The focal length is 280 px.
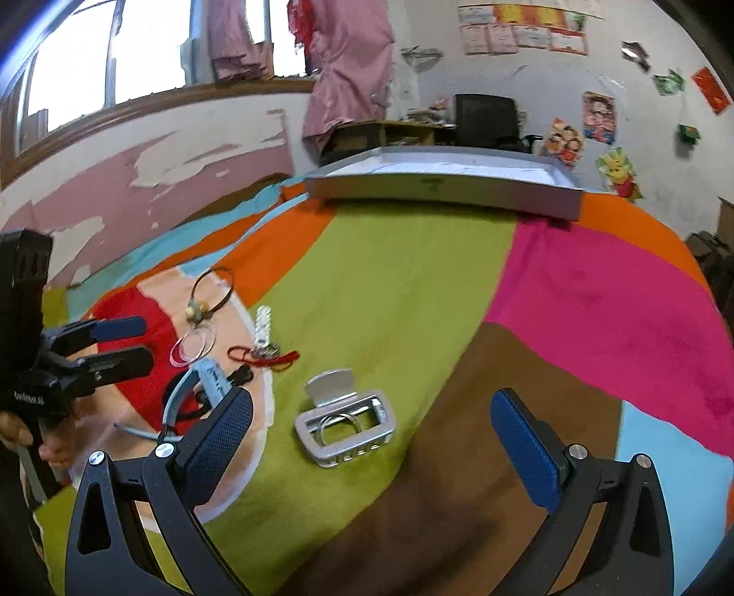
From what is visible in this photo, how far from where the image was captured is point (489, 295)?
21.9 cm

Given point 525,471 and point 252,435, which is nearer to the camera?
point 525,471

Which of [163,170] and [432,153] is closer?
[432,153]

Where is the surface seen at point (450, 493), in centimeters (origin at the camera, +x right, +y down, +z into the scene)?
(4.5, 10.1, 12.6)

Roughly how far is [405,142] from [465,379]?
1.375 m

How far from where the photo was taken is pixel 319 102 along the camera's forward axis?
107.8cm

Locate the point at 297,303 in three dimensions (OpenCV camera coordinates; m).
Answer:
(-0.070, -0.006, 0.272)

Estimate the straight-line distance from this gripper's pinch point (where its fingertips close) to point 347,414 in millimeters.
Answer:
57

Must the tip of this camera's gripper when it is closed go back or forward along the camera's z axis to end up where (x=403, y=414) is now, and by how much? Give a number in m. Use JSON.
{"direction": "forward", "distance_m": 0.051}

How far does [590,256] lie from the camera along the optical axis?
0.655 feet

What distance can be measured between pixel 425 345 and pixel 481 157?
393 mm

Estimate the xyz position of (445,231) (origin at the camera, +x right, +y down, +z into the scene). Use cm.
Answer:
(7.7, -7.8, 26.8)

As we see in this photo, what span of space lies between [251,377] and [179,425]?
2.93 inches

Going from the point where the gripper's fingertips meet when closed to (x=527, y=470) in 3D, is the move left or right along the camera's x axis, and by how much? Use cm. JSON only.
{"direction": "right", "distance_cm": 5.1}

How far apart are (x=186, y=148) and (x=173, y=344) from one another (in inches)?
36.67

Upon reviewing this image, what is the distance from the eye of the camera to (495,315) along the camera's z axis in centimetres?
20.7

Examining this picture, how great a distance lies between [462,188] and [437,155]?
10.16 inches

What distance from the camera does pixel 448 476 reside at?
0.136 meters

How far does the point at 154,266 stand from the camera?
0.641m

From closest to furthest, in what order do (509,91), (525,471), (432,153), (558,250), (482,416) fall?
(525,471)
(482,416)
(558,250)
(432,153)
(509,91)

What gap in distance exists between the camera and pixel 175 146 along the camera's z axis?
0.709 metres

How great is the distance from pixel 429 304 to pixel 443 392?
0.079 metres

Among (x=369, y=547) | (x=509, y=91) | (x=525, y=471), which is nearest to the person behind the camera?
(x=525, y=471)

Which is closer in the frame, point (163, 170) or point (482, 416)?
point (482, 416)

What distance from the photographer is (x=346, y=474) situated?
15.0 centimetres

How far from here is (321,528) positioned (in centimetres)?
11.7

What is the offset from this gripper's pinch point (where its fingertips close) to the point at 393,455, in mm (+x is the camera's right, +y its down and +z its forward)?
(14, 55, 30)
